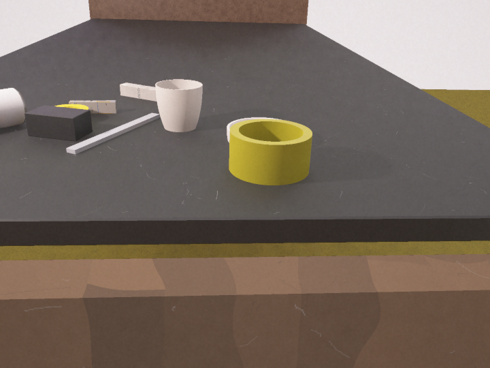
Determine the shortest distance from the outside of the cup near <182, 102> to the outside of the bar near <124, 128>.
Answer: Approximately 2.8 centimeters
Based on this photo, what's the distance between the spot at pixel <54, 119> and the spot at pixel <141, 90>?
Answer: Approximately 23.9 centimeters
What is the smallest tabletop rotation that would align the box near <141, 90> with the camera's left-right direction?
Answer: Approximately 26 deg
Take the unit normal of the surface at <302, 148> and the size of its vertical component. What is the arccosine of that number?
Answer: Approximately 90 deg
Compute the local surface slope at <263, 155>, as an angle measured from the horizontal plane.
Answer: Approximately 90 deg
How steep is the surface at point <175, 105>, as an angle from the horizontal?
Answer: Approximately 84 deg
